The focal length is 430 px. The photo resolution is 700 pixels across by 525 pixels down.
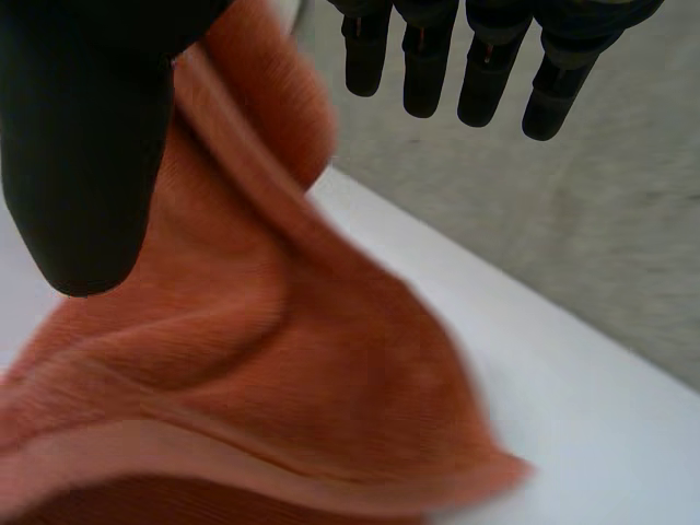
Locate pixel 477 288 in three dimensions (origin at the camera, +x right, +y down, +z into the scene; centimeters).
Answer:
(13.7, 3.0, 44.9)

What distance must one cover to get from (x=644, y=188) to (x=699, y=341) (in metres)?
0.161

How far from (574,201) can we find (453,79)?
0.238 metres

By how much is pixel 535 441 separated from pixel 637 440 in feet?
0.334

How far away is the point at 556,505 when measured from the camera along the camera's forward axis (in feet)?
0.647

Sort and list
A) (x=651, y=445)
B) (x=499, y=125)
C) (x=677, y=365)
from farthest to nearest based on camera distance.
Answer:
(x=499, y=125) > (x=677, y=365) > (x=651, y=445)

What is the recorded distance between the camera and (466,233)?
588mm

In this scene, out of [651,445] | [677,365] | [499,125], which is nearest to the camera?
[651,445]

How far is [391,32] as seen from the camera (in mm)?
666

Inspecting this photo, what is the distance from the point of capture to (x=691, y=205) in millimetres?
421

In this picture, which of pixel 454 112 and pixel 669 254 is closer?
pixel 669 254

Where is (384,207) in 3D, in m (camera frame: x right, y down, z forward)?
(0.056, -0.075, 0.630)

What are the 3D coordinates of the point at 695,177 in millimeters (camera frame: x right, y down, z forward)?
(342, -80, 418)

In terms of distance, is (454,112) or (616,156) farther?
(454,112)

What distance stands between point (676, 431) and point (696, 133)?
11.25 inches

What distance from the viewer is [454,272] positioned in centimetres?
46.7

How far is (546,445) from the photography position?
0.237 m

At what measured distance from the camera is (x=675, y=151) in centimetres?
42.9

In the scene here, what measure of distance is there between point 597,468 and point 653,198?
0.327 meters

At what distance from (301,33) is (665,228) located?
0.685 metres

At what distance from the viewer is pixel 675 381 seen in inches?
16.90

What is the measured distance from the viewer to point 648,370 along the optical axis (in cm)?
42.5

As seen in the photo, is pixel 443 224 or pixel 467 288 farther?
pixel 443 224
